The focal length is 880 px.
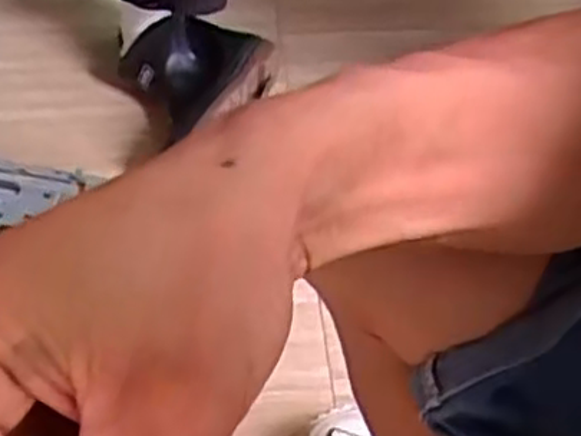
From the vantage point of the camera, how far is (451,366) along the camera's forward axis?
0.39 metres

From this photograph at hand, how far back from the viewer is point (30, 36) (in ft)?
3.35

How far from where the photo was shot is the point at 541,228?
0.32 meters

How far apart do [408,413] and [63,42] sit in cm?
70.8

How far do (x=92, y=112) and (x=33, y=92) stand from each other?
0.231ft

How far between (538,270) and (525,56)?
95mm

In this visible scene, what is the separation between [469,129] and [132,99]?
2.449ft

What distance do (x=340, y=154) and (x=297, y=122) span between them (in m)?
0.02

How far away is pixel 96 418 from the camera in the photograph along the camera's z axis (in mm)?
173

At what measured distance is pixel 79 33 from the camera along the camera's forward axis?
1.04 meters

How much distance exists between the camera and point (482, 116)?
287 millimetres

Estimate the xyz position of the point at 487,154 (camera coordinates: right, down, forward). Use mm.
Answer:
(62, -20, 288)

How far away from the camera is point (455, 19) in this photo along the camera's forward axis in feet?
3.75

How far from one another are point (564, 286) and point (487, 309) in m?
0.03

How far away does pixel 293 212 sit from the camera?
0.22 meters

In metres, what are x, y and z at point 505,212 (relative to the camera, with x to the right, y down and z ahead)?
(0.071, -0.001, 0.298)

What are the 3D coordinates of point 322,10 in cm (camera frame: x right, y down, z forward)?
(3.6, -24.7, 108.7)

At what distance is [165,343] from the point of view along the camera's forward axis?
0.17m
